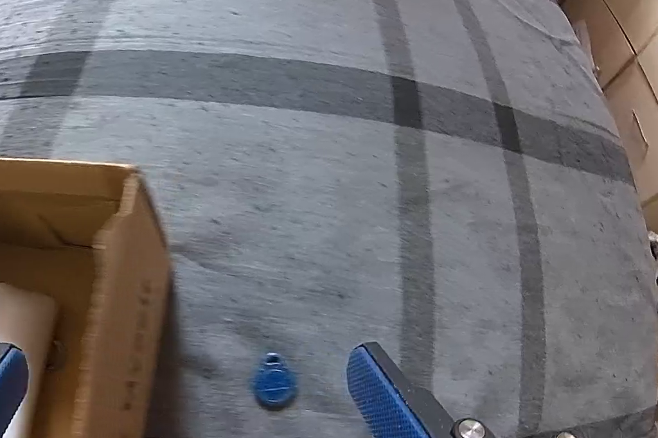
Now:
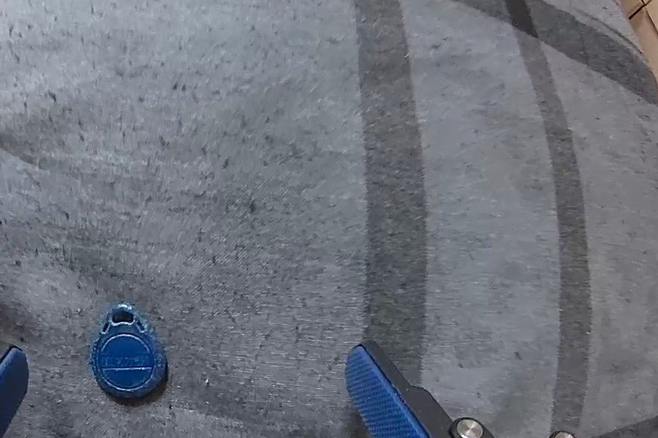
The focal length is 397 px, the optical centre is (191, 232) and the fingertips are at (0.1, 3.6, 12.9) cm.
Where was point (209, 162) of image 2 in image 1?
[317, 270]
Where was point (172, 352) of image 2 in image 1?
[299, 377]
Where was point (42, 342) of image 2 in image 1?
[221, 378]
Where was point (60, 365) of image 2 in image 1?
[234, 390]
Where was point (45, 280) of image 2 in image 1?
[222, 340]
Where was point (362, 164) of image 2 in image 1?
[399, 267]
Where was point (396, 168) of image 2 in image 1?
[418, 268]
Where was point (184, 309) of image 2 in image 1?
[306, 354]
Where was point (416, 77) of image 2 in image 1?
[432, 205]
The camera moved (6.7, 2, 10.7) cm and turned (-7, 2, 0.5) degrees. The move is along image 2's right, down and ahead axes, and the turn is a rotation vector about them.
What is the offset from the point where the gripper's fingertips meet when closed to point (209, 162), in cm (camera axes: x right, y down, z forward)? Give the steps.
In image 1: (317, 270)
Lens distortion: small
With the camera's turn undone = (317, 270) rotated by (7, -2, -0.5) degrees = (302, 220)
Disparity in x = 302 - 209 = 93 px
Pixels from centre = 302 - 191 = 111 px
Depth = (focal length × move right - pixels from centre × move ahead) / disparity = (397 × 6.7 - 111 × 10.7) / 93 = (2659.9 - 1187.7) / 93 = 1472.2 / 93 = 15.8 cm
Right of the camera = (x - centre x) × depth / focal length = (209 - 191) × 15.8 / 397 = 0.7 cm
Down from the camera = (y - centre y) × depth / focal length = (162 - 232) × 15.8 / 397 = -2.8 cm
From the fingertips = (right, down, depth) - fingertips = (0.7, -2.8, 15.8) - (0.1, 3.6, 12.9) = (0.6, -6.4, 2.9) cm
Between the fingers? no
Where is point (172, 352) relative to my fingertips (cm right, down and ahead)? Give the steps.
In image 1: (299, 377)
Lens distortion: too large to triangulate
Depth ≈ 13.5 cm
Right of the camera = (x - centre x) × depth / focal length = (172 - 191) × 13.5 / 397 = -0.6 cm
Down from the camera = (y - centre y) × depth / focal length = (352 - 232) × 13.5 / 397 = 4.1 cm
From the fingertips = (right, down, depth) - fingertips = (-0.6, 4.1, 13.5) - (0.1, 3.6, 12.9) = (-0.7, 0.5, 0.6) cm
Between the fingers? yes
